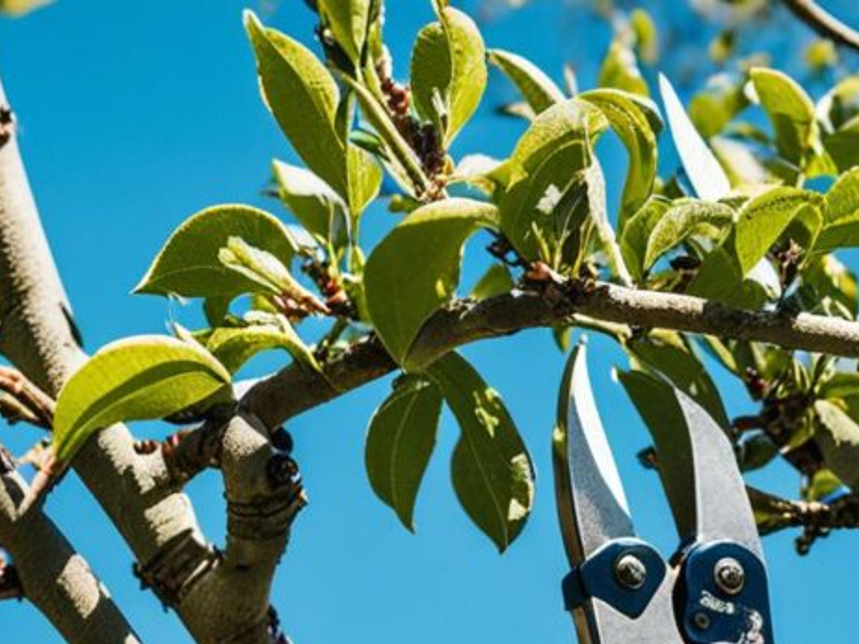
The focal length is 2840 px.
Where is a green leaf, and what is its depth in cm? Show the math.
Position in the image: (486, 453)
Edges: (452, 354), (512, 542)
Apparent size = sqrt((512 - 452)^2 + (542 - 354)^2) = 197 px
True size: about 5.9 cm
Distance from the camera = focal length * true size / apparent size = 2840 * 5.9 / 197 = 85.1 cm
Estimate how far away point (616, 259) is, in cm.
82.5
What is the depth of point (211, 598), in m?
0.840
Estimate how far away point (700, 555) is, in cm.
87.3
